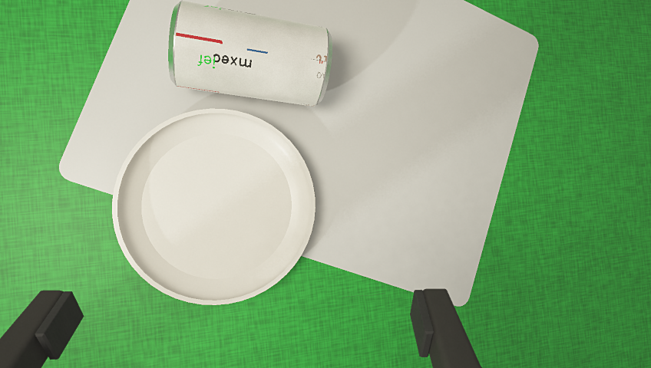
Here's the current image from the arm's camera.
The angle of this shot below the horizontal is 76 deg.
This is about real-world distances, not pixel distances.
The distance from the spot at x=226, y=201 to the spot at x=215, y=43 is 13 cm.
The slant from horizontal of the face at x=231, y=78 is 55 deg.
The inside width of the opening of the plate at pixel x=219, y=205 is 16 cm.
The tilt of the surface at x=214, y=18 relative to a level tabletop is 23 deg.
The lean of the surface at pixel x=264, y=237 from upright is 90 deg.
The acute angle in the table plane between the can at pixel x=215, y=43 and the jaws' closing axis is 5 deg.
